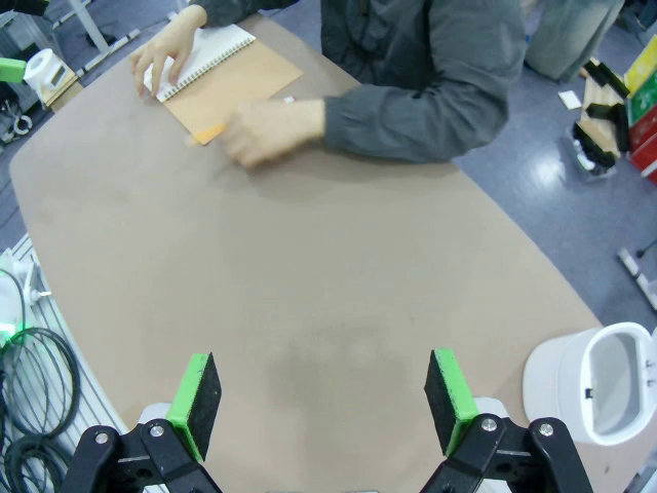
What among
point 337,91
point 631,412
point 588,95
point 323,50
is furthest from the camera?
point 588,95

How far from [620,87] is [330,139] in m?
2.293

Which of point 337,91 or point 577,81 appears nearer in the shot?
point 337,91

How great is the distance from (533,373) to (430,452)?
0.161 m

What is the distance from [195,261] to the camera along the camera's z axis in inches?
18.89

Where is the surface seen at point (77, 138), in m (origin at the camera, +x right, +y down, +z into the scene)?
(-0.462, -0.218, 0.550)

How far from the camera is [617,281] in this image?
1348mm

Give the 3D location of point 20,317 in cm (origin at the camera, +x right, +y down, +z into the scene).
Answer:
(-64.9, 12.8, 58.0)

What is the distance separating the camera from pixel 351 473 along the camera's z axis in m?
0.401

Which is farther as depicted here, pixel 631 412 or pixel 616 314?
pixel 616 314

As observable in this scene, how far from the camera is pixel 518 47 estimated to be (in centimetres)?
41.8

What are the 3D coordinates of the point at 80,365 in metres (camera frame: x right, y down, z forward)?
(-0.470, 0.205, 0.574)

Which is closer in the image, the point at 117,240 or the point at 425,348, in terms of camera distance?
the point at 425,348

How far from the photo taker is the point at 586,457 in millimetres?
386

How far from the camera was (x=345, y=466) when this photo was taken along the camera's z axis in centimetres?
40.3

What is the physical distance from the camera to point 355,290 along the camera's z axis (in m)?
0.466

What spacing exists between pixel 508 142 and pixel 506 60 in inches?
51.30

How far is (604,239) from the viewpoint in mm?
1403

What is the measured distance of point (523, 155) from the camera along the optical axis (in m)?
1.523

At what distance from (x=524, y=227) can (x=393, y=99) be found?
48.04 inches

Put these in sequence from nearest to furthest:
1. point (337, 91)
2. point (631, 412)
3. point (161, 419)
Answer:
point (161, 419)
point (631, 412)
point (337, 91)

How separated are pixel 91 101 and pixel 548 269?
0.843 m

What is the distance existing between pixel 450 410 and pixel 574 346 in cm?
33.1
